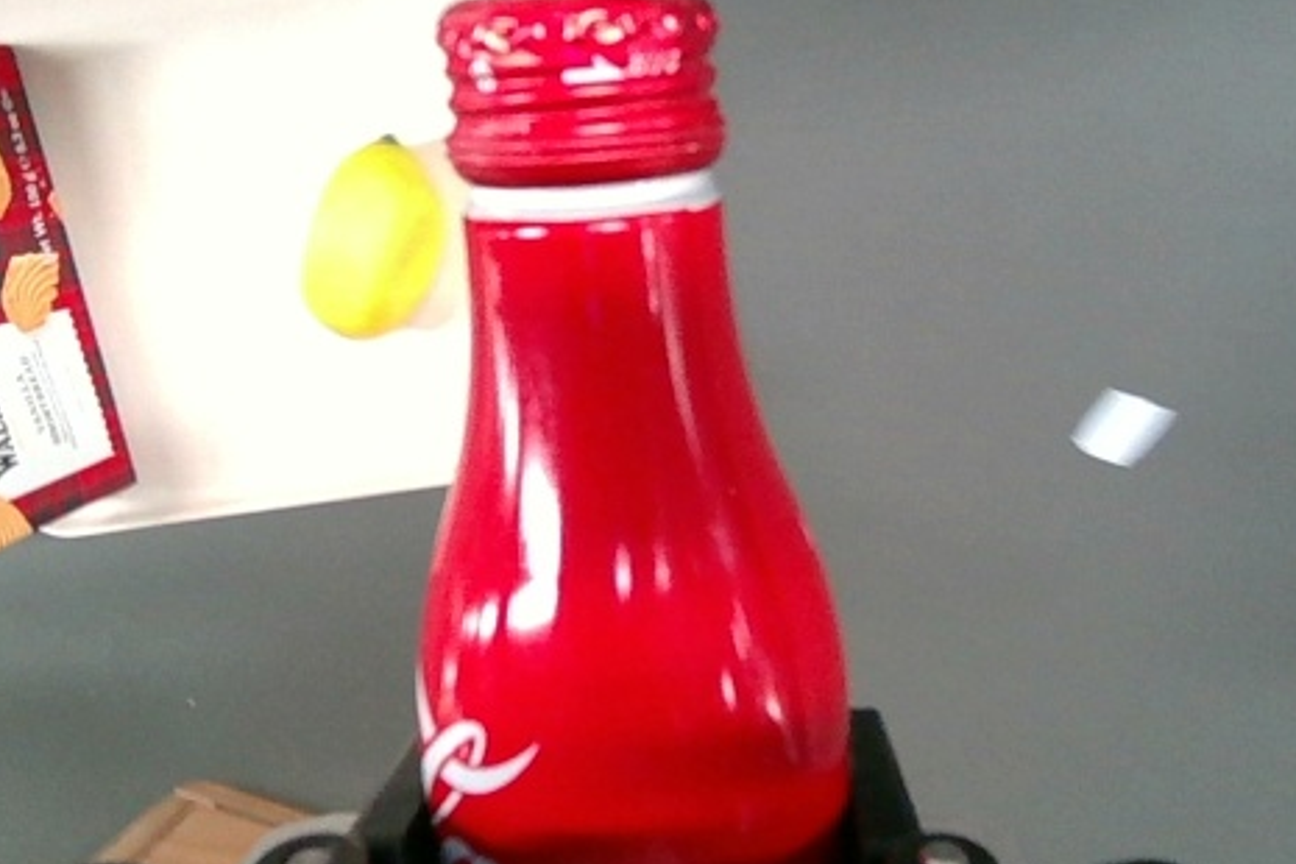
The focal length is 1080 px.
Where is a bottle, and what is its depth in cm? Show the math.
Pixel: (636, 712)
Opposite edges: (441, 522), (804, 522)
Span in pixels = 804 - 441 = 363 px
Actual span ≈ 3.9 cm
Depth = focal length × actual span / span in pixels = 1080 × 3.9 / 363 = 11.6 cm
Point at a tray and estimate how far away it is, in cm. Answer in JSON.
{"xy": [216, 40], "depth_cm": 45.5}
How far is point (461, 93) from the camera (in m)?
0.102
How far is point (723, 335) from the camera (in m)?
0.110
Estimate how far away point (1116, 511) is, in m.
0.452
